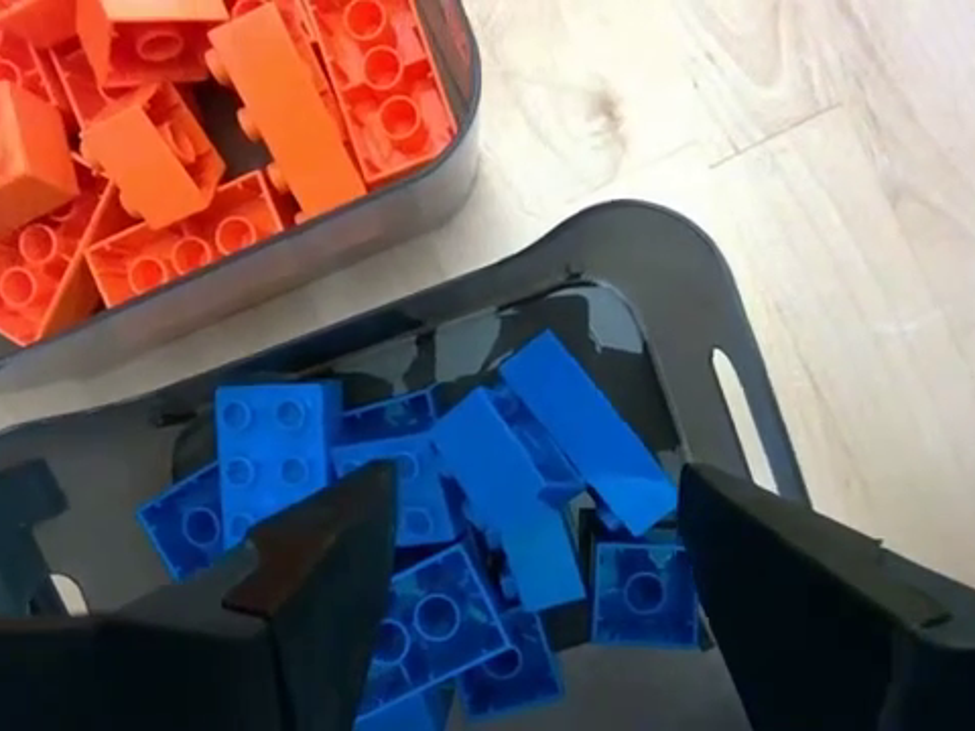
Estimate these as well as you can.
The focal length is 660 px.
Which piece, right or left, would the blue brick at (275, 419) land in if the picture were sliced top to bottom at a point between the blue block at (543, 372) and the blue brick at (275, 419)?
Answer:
left
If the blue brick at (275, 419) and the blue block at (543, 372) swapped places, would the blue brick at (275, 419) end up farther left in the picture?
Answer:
no
